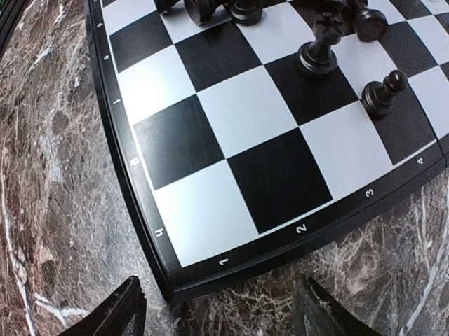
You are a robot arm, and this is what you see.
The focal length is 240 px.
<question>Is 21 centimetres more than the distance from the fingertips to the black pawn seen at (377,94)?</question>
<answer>yes</answer>
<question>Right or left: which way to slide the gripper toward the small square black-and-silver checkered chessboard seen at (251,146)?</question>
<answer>Right, that's it.</answer>
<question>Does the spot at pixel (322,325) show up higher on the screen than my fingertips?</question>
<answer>No.</answer>
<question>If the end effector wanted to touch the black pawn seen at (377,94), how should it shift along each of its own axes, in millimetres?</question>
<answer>It's 70 millimetres right, 79 millimetres up and 31 millimetres forward in the gripper's frame.</answer>
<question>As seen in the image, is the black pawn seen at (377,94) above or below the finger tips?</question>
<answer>In the image, the black pawn seen at (377,94) is above the finger tips.</answer>
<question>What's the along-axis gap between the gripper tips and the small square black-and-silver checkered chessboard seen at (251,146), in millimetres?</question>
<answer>Roughly 33 millimetres ahead of the tips.</answer>
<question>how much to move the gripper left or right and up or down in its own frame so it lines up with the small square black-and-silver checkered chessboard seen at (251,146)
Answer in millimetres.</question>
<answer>You'd move 14 millimetres right and 52 millimetres up.</answer>
